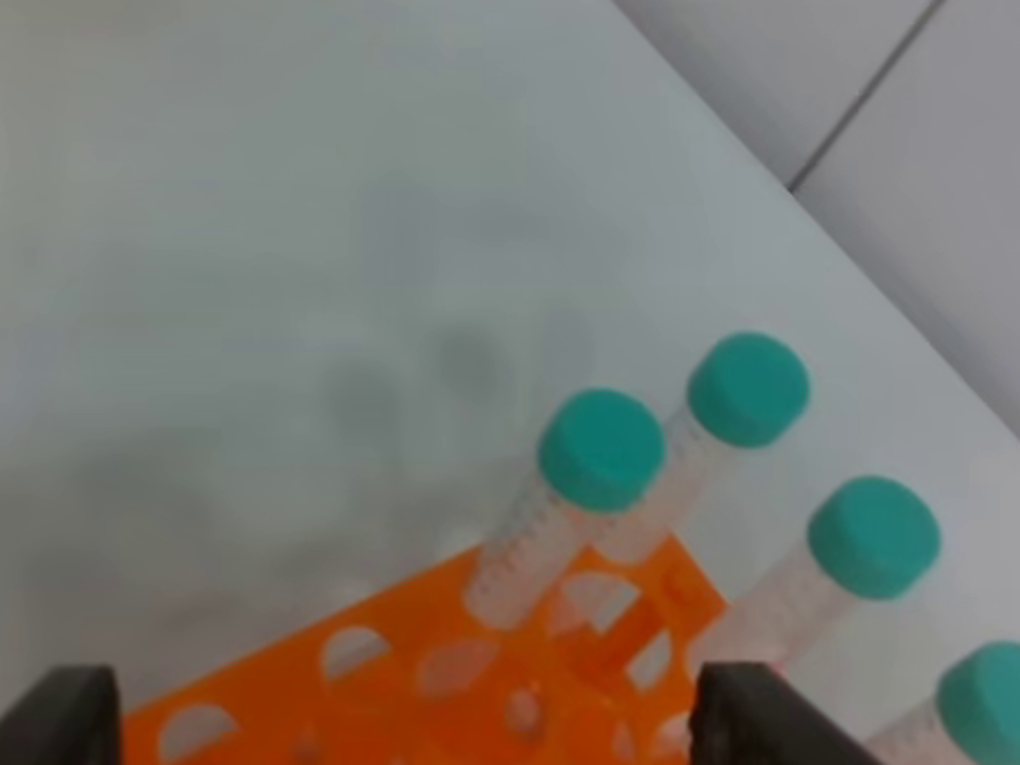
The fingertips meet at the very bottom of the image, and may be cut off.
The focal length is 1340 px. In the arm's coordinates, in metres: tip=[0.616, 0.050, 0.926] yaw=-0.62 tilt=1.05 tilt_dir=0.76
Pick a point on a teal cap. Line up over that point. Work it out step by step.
Teal cap: pixel (600, 447)
Going straight down, the gripper lands: below the image
Error right in the image ~ 0.062 m
Error up in the image ~ 0.082 m
Image right, in the arm's axes = (cos(yaw), sin(yaw)) = (cos(-0.62), sin(-0.62)) = (0.814, -0.581)
Image up, in the arm's axes = (-sin(yaw), cos(yaw)) = (0.581, 0.814)
Move = error right * image right + error up * image up = 0.062 * (0.814, -0.581) + 0.082 * (0.581, 0.814) = (0.098, 0.031) m
New position = tip + move = (0.616, 0.050) + (0.098, 0.031) = (0.714, 0.081) m
Distance to move = sqrt(0.098**2 + 0.031**2) = 0.103 m
Lined up before moving (within 0.02 m)? 0.103 >= 0.02, so no
